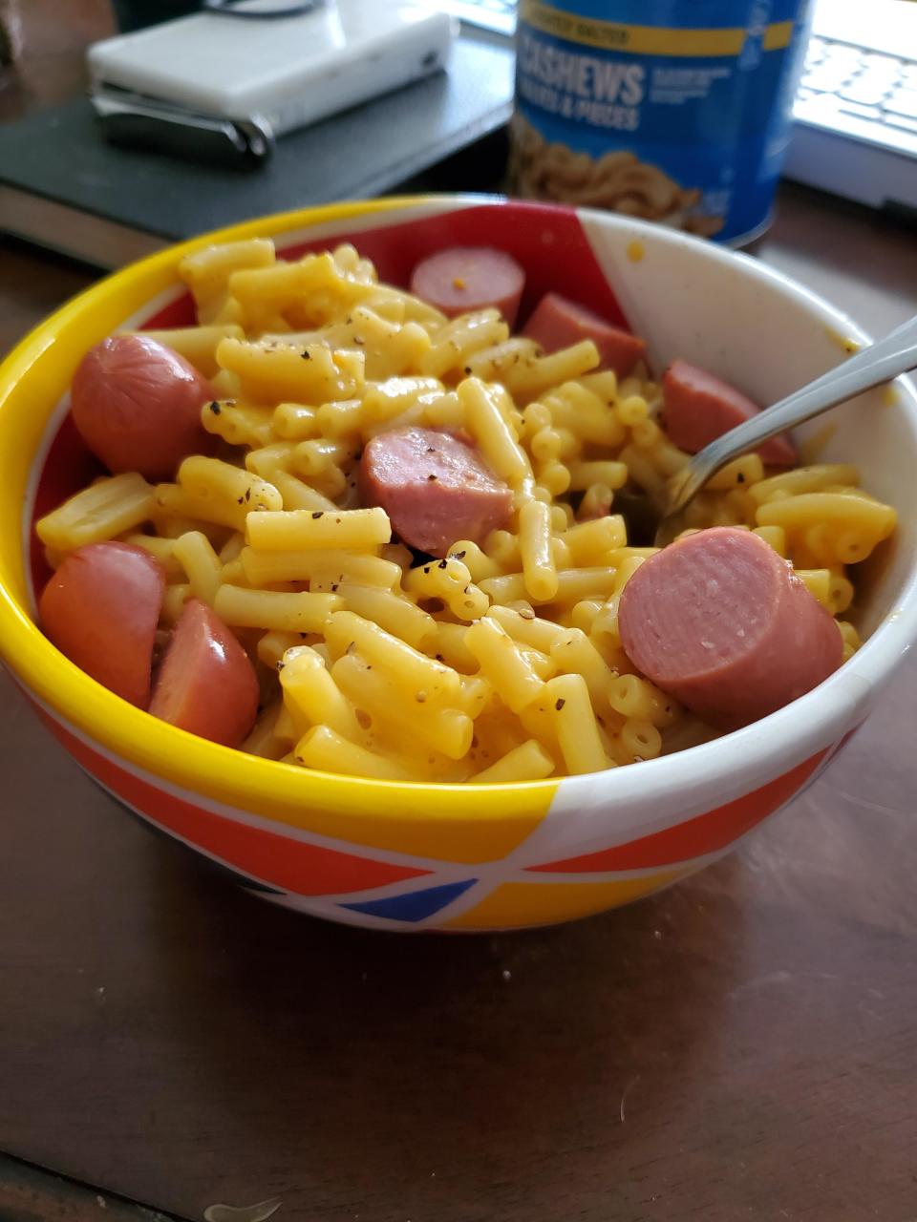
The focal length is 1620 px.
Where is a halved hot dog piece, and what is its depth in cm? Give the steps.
Pixel: (726, 627)
Opposite edges: (629, 580), (829, 673)
Span in pixels = √((829 − 629)² + (673 − 580)²) = 221 px
Real span ≈ 3.2 cm
Depth = focal length × real span ÷ span in pixels = 1620 × 3.2 ÷ 221 = 23.5 cm
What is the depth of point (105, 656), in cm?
23.5
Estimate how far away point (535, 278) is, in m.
0.320
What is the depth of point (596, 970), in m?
0.242
